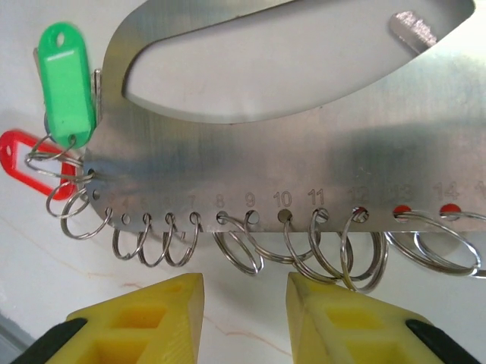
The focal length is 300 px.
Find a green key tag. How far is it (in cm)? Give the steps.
Position in the image: (63, 57)
Opposite edges: (58, 23), (75, 147)
Apparent size = sqrt((75 - 58)^2 + (147 - 23)^2) = 125 px
True size ≈ 4.9 cm
Depth = focal length * true size / apparent size = 300 * 4.9 / 125 = 11.8 cm
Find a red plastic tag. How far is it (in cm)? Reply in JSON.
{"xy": [17, 143], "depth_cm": 13.4}
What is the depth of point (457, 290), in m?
0.083
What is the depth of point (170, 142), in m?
0.104
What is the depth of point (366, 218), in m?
0.085
